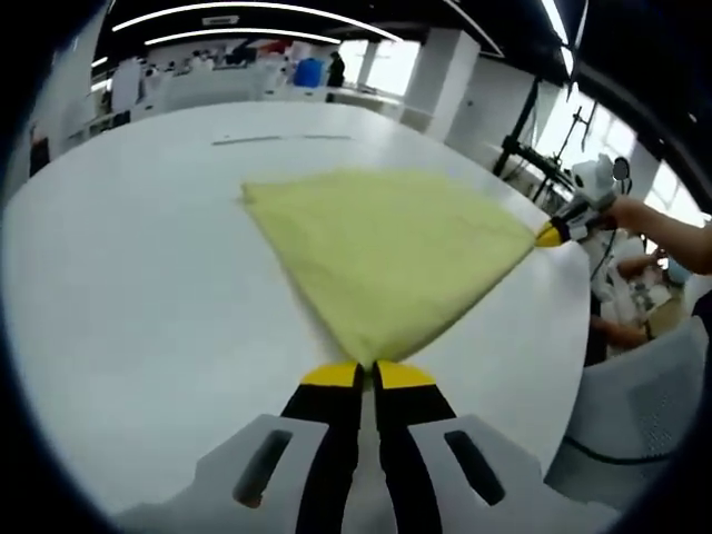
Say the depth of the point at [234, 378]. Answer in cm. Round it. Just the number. 10
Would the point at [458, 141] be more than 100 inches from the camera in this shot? Yes
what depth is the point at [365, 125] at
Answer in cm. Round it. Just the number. 61
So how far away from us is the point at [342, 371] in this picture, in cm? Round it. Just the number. 10
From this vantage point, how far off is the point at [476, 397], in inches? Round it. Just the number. 5
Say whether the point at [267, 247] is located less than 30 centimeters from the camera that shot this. Yes
